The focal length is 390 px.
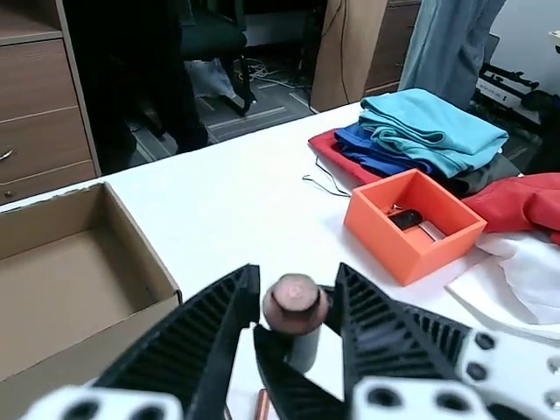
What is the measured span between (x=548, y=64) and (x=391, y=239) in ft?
6.63

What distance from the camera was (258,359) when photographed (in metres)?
0.13

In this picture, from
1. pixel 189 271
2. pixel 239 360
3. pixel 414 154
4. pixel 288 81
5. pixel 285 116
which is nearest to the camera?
pixel 239 360

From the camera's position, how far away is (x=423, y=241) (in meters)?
0.44

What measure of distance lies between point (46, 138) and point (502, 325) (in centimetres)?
113.3

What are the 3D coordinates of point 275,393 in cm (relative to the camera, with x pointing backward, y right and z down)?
(-12.3, -0.2, 5.7)

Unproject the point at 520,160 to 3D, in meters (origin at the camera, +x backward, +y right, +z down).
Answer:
(-1.874, 1.132, -0.229)

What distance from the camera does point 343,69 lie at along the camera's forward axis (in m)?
1.76

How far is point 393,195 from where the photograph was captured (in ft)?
1.52

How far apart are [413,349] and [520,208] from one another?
379mm

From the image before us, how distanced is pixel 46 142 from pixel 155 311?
3.241ft

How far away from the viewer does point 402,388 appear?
7.3cm

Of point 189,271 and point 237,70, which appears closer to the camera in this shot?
point 189,271

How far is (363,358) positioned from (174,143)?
5.275 feet

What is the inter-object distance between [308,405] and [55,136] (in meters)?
1.18

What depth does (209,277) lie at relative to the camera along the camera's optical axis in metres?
0.38

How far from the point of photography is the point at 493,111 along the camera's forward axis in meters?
2.14

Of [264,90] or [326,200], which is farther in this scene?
[264,90]

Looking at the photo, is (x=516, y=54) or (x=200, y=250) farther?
(x=516, y=54)

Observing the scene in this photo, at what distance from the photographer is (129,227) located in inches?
14.23

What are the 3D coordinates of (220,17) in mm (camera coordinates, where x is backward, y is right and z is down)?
(-1653, -248, -796)

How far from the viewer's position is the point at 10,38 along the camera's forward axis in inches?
34.75

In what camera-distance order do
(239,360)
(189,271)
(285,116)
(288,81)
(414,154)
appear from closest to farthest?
(239,360) < (189,271) < (414,154) < (285,116) < (288,81)
